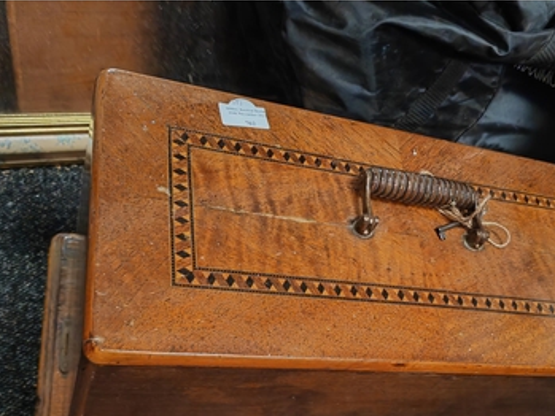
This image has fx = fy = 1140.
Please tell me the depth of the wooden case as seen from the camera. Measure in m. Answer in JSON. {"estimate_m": 0.847}
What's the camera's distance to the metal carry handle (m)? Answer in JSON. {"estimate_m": 0.925}
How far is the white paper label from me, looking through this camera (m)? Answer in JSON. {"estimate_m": 0.922}
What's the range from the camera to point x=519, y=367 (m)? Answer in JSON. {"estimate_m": 0.884}
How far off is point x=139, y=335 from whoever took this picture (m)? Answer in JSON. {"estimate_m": 0.778}
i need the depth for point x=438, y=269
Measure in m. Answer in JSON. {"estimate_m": 0.911}
